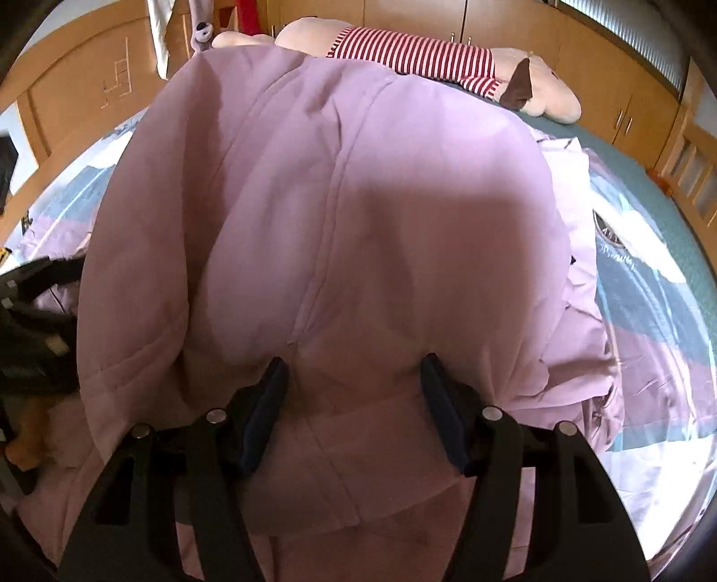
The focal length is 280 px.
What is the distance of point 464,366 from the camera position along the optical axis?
102 mm

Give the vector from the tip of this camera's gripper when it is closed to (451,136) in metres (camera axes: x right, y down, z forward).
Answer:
(0.053, -0.125, 0.002)

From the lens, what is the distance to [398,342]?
114mm

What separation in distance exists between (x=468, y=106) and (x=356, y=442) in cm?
19.0

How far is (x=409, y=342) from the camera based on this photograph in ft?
0.373

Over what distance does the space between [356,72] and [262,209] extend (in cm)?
13.5

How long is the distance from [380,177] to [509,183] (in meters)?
0.067

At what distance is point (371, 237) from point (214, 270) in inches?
2.89

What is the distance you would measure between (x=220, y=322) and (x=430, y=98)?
0.585 ft

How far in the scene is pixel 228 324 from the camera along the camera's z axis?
4.48 inches

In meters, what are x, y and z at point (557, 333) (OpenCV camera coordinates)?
(0.149, 0.029, 0.162)

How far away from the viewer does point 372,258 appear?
0.126m

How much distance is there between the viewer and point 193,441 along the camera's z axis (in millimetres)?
60

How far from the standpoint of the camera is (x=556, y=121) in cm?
56.9

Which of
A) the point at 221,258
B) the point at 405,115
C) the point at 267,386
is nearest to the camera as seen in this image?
the point at 267,386

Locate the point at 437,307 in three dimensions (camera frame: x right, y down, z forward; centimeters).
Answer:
(3.5, 0.6, 11.4)

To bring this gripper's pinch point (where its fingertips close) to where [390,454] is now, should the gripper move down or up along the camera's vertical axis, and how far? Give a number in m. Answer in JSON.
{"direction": "down", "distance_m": 0.023}

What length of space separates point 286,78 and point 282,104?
3.6cm

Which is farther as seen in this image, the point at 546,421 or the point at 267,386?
the point at 546,421

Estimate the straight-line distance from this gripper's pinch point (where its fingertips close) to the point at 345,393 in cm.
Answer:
2.2

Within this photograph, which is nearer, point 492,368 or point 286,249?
point 492,368

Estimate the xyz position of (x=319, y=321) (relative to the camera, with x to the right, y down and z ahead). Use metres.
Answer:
(-0.016, 0.012, 0.122)

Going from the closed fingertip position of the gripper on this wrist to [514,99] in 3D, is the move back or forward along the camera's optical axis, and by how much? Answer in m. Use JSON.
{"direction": "forward", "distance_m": 0.409}

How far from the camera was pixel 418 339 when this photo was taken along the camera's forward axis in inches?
4.45

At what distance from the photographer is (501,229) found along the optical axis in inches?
4.35

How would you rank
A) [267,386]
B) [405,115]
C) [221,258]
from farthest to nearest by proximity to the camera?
1. [405,115]
2. [221,258]
3. [267,386]
